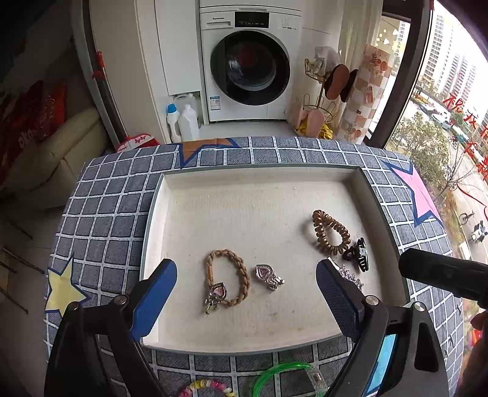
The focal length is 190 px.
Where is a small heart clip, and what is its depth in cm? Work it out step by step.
Pixel: (268, 276)
Edge pixels: (256, 264), (278, 287)
Apparent span = sqrt((278 - 256)**2 + (287 - 264)**2) = 32 px
True span ~ 3.4 cm
Distance = focal length * true span / apparent span = 190 * 3.4 / 32 = 20.2 cm
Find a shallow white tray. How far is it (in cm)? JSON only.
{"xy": [259, 180], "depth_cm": 26.0}
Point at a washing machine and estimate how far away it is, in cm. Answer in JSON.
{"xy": [249, 66], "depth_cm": 86.6}
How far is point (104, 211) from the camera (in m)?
0.238
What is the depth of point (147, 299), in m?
0.072
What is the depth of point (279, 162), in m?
0.292
